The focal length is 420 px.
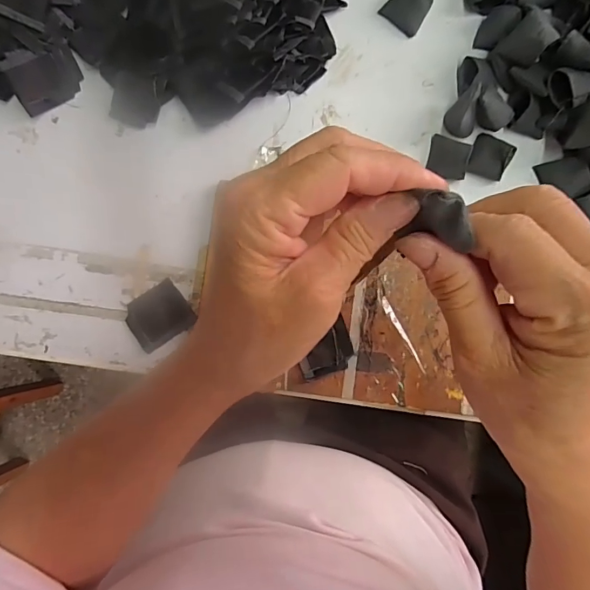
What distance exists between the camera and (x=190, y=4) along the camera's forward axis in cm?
34.2

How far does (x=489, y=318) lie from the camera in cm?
15.9

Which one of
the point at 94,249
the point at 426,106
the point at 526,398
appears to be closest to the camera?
the point at 526,398

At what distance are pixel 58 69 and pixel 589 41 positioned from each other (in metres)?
0.470

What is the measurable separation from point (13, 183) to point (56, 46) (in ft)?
0.432

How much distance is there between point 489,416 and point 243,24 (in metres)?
0.351

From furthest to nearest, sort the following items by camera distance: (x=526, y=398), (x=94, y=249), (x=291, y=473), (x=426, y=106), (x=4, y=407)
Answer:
(x=4, y=407) → (x=426, y=106) → (x=94, y=249) → (x=291, y=473) → (x=526, y=398)

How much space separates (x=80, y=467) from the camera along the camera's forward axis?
20.8cm

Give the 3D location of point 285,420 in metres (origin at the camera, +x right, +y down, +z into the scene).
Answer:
(-0.012, 0.151, 0.512)

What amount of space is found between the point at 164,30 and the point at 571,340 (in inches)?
15.26

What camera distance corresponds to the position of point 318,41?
40.5cm

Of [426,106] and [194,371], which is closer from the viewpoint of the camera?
[194,371]

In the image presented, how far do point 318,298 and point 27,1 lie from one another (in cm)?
39.5

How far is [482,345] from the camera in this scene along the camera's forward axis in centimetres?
15.9

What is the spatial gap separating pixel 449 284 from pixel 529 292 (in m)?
0.028

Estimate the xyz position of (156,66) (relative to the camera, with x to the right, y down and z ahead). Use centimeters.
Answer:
(-12.4, -20.4, 36.7)

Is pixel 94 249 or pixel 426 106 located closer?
pixel 94 249

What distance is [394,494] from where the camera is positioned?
36.0 centimetres

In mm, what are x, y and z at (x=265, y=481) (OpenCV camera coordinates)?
(-24, 146, 333)

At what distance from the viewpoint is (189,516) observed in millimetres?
296

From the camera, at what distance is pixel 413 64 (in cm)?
42.1

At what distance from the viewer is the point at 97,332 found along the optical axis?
37.3 cm

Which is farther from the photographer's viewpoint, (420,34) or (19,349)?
(420,34)
